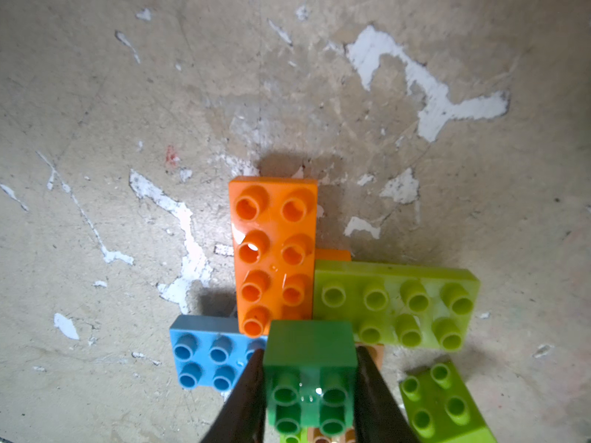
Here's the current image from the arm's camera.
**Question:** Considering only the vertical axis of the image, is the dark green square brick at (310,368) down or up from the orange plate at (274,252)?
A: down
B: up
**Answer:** A: down

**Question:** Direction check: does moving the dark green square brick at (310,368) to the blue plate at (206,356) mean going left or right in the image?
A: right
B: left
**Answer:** B: left

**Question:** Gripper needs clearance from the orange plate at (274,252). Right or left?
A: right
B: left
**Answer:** A: right

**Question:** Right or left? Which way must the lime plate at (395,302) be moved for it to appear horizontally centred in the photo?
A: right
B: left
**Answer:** B: left

